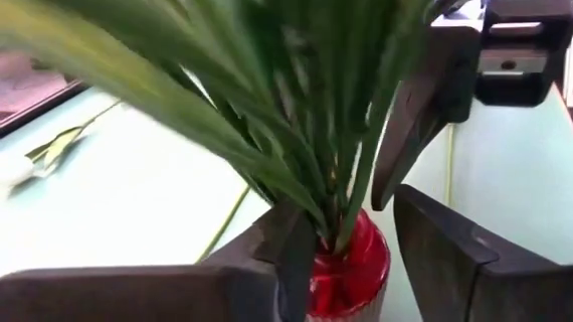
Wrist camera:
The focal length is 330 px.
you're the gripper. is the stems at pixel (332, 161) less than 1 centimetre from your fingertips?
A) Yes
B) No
B
